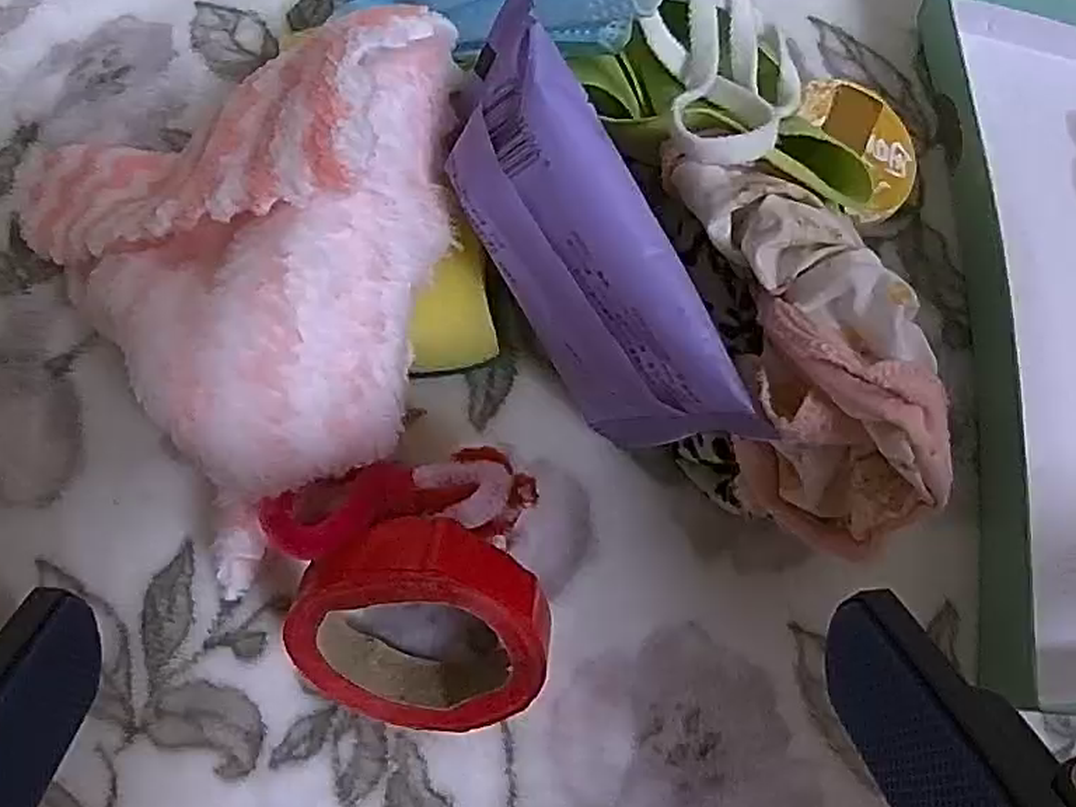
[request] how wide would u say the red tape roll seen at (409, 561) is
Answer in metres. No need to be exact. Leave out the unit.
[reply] 0.06
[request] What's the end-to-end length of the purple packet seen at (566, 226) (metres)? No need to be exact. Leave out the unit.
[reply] 0.09
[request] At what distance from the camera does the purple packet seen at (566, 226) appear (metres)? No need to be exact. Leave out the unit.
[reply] 0.17
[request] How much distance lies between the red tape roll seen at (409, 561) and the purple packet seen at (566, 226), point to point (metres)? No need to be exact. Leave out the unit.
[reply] 0.08
